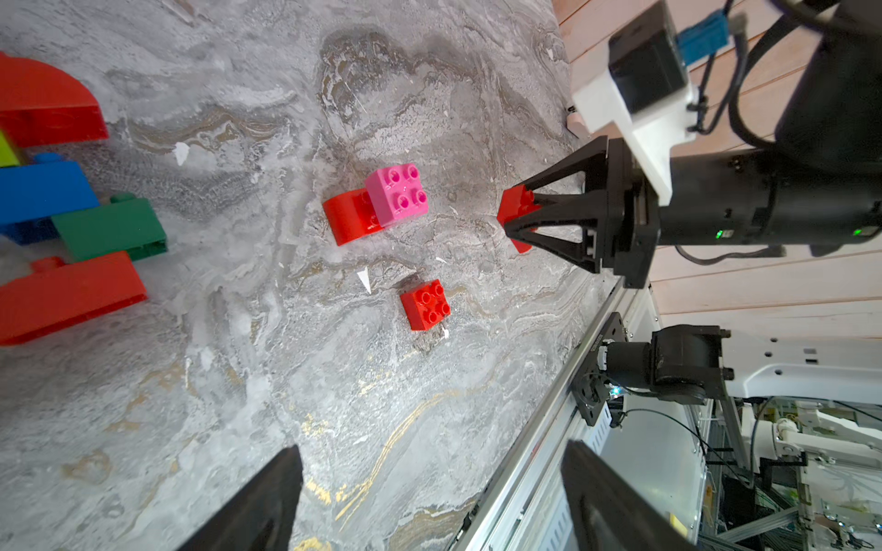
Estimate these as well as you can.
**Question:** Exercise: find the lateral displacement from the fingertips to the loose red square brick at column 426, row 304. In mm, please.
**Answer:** Left: 5mm

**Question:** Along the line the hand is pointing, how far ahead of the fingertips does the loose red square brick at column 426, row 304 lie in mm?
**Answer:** ~156mm

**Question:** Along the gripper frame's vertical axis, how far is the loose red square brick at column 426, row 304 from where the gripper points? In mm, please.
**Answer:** Down: 42mm

